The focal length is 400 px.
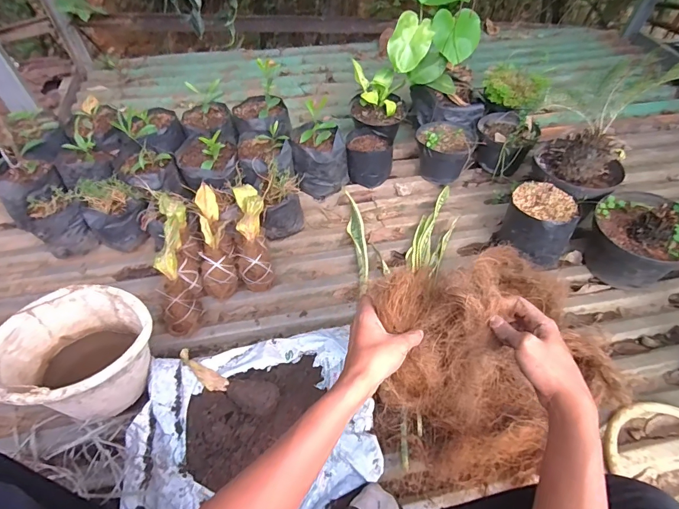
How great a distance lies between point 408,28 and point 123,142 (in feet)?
2.674

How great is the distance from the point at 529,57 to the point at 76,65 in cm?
177.7

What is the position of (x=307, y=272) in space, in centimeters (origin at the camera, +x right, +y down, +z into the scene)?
(-7.7, 4.5, 98.7)

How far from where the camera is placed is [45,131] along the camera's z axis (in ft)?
3.575

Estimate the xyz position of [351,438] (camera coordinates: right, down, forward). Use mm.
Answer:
(22, 315, 671)

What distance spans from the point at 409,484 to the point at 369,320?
37.7 centimetres

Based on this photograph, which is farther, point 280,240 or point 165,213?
point 280,240

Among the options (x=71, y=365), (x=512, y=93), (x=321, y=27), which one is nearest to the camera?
(x=71, y=365)

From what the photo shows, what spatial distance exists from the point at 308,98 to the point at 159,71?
0.601 m

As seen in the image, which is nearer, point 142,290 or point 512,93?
point 142,290

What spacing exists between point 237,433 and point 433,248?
1.942ft

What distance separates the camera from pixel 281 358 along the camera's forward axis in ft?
2.563

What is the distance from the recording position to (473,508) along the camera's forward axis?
0.480m

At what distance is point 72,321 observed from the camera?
2.560ft

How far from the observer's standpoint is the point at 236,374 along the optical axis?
29.68 inches

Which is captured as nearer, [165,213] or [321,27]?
[165,213]

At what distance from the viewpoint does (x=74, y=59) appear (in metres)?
1.544

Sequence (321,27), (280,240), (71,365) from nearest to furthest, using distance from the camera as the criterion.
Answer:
1. (71,365)
2. (280,240)
3. (321,27)

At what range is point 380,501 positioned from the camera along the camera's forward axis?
62.3 cm

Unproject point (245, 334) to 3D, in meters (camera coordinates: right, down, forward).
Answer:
(-0.205, 0.178, 0.882)

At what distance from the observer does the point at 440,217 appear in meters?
1.077

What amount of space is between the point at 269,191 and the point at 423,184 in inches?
18.18

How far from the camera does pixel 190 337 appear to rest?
85.6 centimetres
